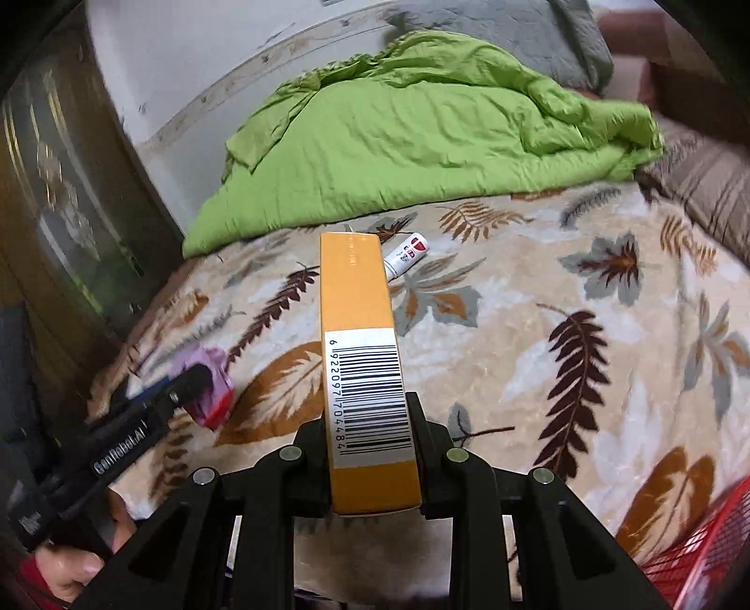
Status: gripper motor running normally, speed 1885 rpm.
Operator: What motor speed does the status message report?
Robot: The reported motor speed is 1885 rpm.
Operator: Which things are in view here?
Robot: There is an orange box, two black grippers, a pinkish-purple item, a white container, a leaf-print cover, a green quilt, a grey pillow, a door, a hand and a red basket.
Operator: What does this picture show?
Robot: A black gripper is holding a narrow orange box with a barcode above a bed covered in a leaf-patterned cloth.
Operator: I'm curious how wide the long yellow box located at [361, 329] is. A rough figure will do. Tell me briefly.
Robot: Edge to edge, the long yellow box located at [361, 329] spans 25 mm.
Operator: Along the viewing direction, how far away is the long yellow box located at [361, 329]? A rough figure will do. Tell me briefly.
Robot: Measured from the camera, the long yellow box located at [361, 329] is 95 mm away.
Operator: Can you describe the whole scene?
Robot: A gripper in the foreground holds an orange box over a beige cover printed with leaves, and a second gripper on the left holds something pinkish-purple. A small white container lies on the cover, with a rumpled green quilt behind it. A patterned door is on the left and part of a red basket shows at the lower right.
